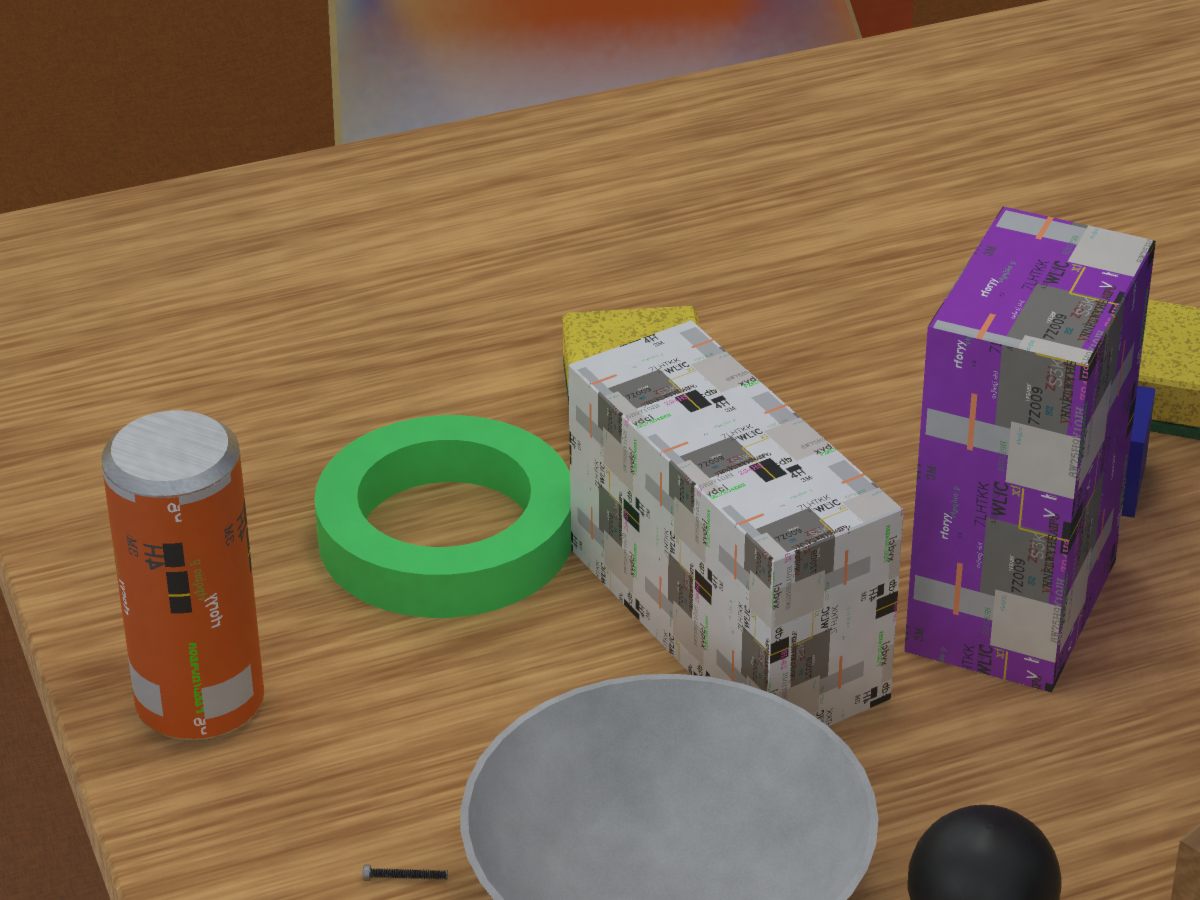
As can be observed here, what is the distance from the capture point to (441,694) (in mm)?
1233

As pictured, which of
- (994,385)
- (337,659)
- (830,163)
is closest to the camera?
(994,385)

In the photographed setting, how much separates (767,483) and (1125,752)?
183mm

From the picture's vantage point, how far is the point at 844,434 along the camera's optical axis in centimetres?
137.3

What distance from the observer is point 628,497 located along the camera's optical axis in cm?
123.7

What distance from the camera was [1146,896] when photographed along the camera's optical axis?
3.735ft

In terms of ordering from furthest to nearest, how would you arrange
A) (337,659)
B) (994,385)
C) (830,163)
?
(830,163) > (337,659) > (994,385)

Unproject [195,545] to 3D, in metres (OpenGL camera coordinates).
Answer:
(-0.156, -0.037, -1.147)

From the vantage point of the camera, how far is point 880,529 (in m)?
1.166

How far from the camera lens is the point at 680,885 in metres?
1.139

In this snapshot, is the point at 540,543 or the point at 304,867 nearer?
the point at 304,867

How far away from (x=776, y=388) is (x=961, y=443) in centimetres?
23.5

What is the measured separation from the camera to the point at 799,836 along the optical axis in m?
1.146

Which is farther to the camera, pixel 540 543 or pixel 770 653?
pixel 540 543

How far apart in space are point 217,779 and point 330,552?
13.2cm

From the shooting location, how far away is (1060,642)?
4.002ft

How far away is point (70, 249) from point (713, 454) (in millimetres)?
449

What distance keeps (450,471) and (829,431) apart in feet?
0.581

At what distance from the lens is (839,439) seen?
4.494 ft

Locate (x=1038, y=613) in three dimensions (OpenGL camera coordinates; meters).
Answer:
(0.178, -0.066, -1.209)

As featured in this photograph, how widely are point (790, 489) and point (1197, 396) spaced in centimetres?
26.7

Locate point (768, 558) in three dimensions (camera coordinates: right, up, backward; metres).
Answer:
(0.065, -0.042, -1.144)
